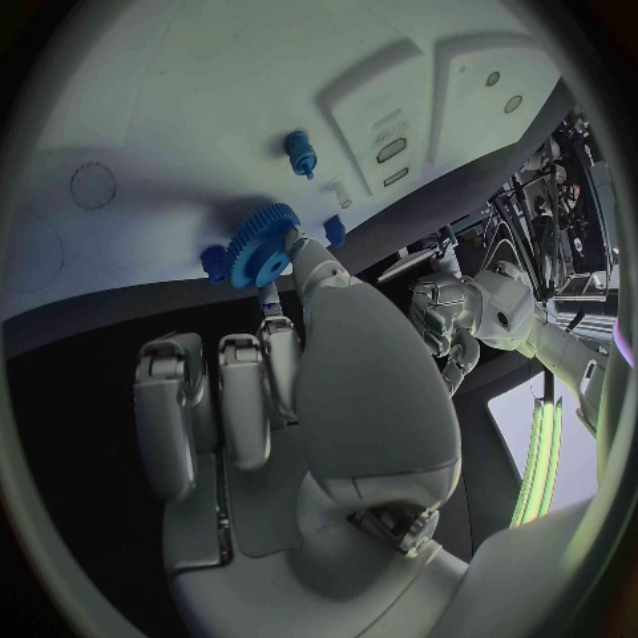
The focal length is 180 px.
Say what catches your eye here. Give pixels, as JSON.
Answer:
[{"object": "board", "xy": [185, 95]}, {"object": "gear", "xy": [262, 249]}]

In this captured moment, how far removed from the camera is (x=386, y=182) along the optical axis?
0.132 m

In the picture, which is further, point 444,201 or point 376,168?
point 444,201

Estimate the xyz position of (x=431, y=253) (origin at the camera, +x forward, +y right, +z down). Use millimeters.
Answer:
(1273, 984, -438)

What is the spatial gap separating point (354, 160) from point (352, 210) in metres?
0.074

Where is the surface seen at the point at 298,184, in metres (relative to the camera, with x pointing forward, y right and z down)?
(0.110, -0.010, -0.074)

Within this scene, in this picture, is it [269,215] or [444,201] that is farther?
[444,201]

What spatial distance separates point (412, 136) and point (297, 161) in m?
0.083

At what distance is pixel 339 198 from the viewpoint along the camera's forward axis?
0.416ft

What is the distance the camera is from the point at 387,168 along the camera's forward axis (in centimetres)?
11.2

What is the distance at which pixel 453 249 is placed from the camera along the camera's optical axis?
45.83 inches

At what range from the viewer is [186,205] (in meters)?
0.078

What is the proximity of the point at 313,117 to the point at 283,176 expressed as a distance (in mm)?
37

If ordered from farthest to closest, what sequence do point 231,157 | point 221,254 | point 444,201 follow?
point 444,201
point 221,254
point 231,157

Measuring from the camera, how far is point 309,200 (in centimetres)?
13.2

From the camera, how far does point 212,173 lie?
71mm

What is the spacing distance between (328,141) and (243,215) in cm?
7.0

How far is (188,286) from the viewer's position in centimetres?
17.5
